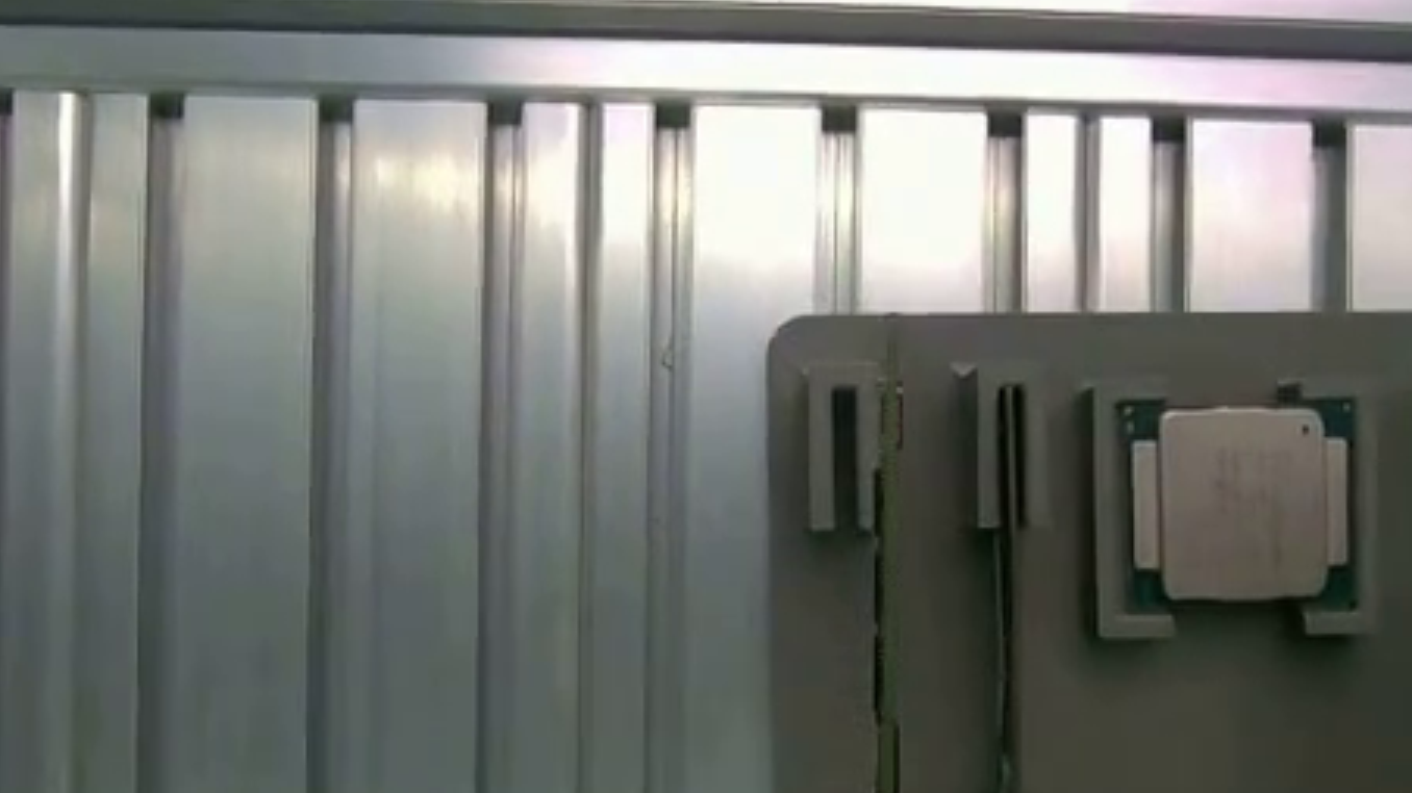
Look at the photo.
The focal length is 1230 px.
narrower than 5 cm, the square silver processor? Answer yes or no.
yes
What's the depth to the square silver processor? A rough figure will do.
It's roughly 27 cm from the lens.
